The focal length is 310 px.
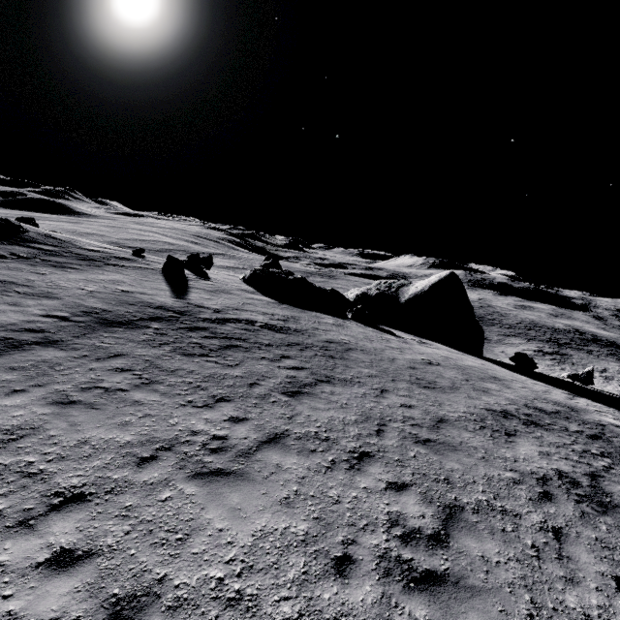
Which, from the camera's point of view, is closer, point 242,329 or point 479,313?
point 242,329

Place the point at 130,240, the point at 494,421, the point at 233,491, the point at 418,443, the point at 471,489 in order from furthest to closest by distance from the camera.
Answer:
the point at 130,240
the point at 494,421
the point at 418,443
the point at 471,489
the point at 233,491

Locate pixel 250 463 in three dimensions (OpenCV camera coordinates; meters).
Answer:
(-1.28, 3.30, 6.66)

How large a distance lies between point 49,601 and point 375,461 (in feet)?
19.8

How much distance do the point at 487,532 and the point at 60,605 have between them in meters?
6.95

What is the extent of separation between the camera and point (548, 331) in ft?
206

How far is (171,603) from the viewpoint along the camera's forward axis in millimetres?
3977

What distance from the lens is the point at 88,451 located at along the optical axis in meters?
6.10

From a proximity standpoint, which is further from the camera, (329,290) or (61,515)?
(329,290)

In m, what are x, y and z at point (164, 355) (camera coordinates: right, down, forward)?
(-5.07, 1.57, 10.78)

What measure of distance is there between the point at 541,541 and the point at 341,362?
26.9 ft

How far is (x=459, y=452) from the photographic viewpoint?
28.0 ft

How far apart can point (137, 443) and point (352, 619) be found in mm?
5057

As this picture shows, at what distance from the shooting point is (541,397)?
14.9m

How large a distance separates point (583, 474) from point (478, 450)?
9.85 ft

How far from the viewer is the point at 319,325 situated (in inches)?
720

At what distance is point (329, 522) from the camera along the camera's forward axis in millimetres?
5613

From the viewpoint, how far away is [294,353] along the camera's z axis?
13305 mm

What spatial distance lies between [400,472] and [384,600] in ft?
9.86

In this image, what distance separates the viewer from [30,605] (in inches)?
145

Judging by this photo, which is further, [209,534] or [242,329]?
[242,329]

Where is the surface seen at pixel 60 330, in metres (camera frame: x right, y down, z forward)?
(-8.87, 0.74, 11.02)

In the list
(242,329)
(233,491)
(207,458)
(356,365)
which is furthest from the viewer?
(242,329)
